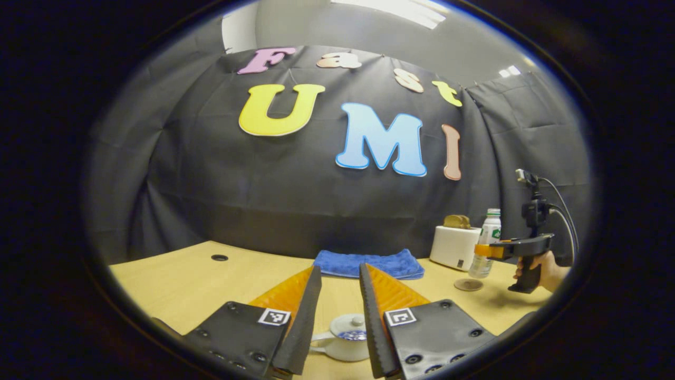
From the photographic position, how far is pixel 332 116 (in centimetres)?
62.0

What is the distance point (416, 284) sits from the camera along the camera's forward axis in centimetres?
39.1

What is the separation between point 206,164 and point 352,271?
2.381ft

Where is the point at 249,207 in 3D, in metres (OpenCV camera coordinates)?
(-0.327, 0.052, 0.556)

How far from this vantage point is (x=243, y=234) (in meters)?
0.556

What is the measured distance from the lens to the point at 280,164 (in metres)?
0.580

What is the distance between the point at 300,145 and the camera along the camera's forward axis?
59.3 cm

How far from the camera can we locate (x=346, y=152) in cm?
60.5

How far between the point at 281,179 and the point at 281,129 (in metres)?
0.227

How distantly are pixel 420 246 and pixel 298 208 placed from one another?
52.5 centimetres

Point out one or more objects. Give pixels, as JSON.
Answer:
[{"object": "lidded teapot", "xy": [345, 338]}, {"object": "blue towel", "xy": [369, 264]}]

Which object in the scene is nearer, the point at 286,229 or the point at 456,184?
the point at 286,229

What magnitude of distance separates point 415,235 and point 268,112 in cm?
85.0

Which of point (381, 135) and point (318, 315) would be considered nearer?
point (318, 315)

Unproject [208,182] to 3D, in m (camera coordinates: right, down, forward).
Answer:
(-0.536, -0.060, 0.540)

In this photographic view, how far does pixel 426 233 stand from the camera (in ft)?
2.054

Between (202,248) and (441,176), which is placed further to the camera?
(441,176)

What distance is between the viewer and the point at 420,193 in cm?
62.9
